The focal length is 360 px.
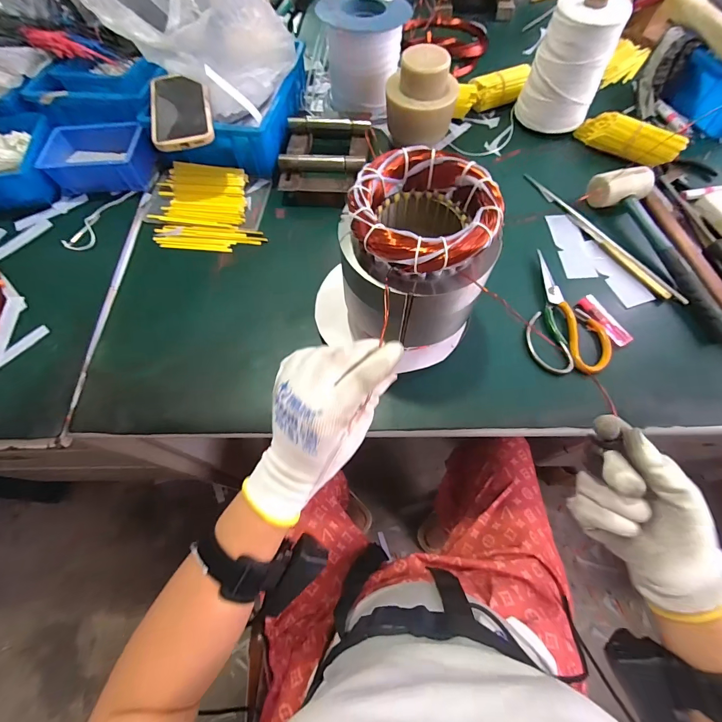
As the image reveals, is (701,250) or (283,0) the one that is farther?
(283,0)

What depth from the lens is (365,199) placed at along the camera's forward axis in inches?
12.27

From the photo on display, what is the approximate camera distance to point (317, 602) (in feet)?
1.651

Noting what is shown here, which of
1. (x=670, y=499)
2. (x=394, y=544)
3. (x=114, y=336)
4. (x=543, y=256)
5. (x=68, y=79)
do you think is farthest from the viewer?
(x=394, y=544)

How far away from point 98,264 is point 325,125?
1.361 ft

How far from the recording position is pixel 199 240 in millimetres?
538

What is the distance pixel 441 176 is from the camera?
347mm

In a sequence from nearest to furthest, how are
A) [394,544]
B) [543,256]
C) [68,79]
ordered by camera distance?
[543,256]
[68,79]
[394,544]

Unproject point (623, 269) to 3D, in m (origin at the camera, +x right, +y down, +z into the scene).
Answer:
(0.372, -0.129, 0.506)

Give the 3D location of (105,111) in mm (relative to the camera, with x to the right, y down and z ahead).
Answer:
(-417, -408, 585)

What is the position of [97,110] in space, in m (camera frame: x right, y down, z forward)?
(-0.428, -0.407, 0.580)

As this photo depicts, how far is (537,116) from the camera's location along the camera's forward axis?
2.001 feet

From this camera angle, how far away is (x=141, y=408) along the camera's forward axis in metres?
0.431

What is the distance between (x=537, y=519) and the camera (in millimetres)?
571

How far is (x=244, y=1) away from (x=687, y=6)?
74.7 centimetres

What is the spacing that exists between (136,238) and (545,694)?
67.8 cm

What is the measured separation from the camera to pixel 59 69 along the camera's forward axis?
588mm

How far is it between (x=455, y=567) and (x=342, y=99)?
79.0 cm

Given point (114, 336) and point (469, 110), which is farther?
point (469, 110)

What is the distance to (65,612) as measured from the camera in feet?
3.444

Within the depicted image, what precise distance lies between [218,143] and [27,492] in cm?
128.3

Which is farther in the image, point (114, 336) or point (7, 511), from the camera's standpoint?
point (7, 511)

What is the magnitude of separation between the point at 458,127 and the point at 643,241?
367 millimetres
